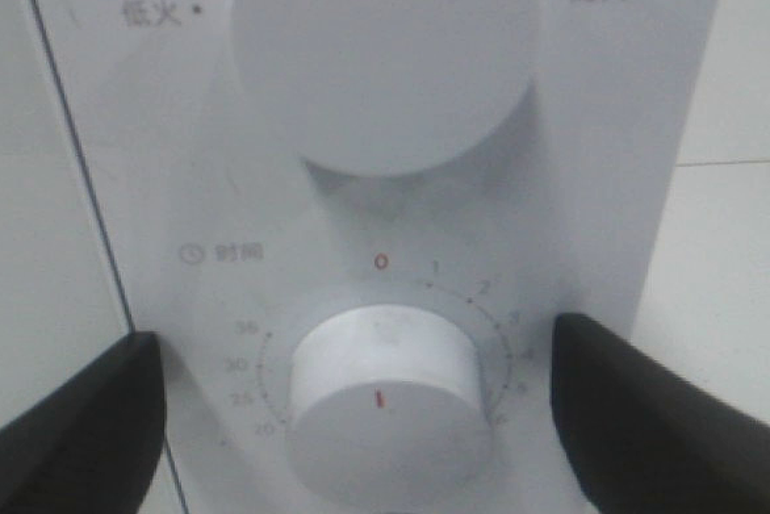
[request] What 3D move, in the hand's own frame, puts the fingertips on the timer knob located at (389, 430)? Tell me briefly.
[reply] Move 0.6 centimetres right, 0.5 centimetres down and 1.1 centimetres back.
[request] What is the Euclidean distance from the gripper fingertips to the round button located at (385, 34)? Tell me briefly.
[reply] 6.7 centimetres from the fingertips.
